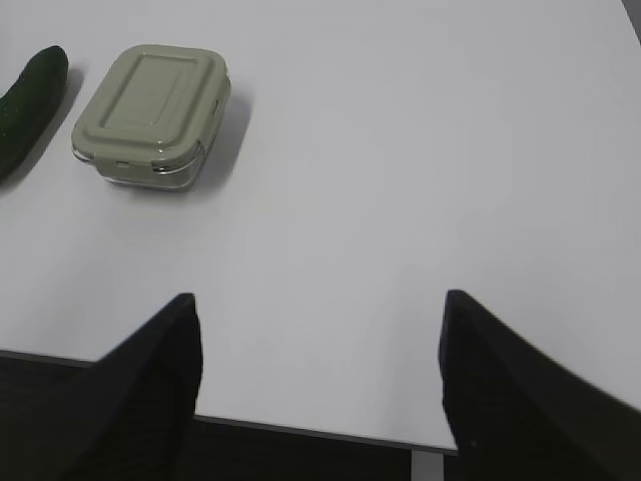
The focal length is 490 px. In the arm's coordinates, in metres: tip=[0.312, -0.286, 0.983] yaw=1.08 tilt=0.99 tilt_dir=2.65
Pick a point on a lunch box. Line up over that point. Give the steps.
Lunch box: at (152, 101)
Where the gripper would land: (314, 452)
Error right in the image ≈ -0.128 m
Error up in the image ≈ 0.255 m
Image right, in the arm's axes = (cos(yaw), sin(yaw)) = (cos(1.08), sin(1.08)) = (0.471, 0.882)
Image up, in the arm's axes = (-sin(yaw), cos(yaw)) = (-0.882, 0.471)
Move = error right · image right + error up · image up = -0.128 · (0.471, 0.882) + 0.255 · (-0.882, 0.471) = (-0.285, 0.007) m
Goal = tip + move = (0.312, -0.286) + (-0.285, 0.007) = (0.027, -0.279) m
Length of the move = √((-0.285)² + 0.007²) = 0.285 m
Lined up before moving (within 0.02 m)? 0.285 ≥ 0.02, so no
